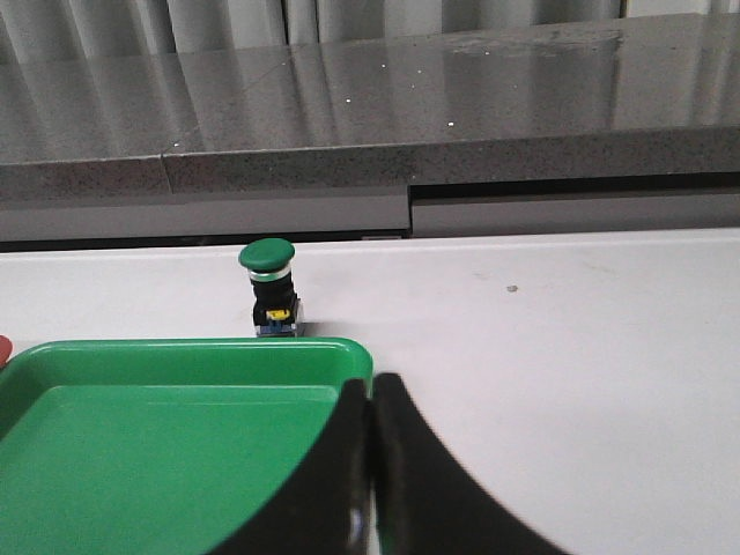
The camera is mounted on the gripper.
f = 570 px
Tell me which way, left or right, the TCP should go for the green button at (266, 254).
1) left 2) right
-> 1
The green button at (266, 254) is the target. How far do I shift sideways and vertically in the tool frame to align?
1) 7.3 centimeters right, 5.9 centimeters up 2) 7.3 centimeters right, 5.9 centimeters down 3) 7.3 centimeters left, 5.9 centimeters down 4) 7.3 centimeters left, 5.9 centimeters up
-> 3
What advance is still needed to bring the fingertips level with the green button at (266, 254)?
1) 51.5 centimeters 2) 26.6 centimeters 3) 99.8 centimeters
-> 2
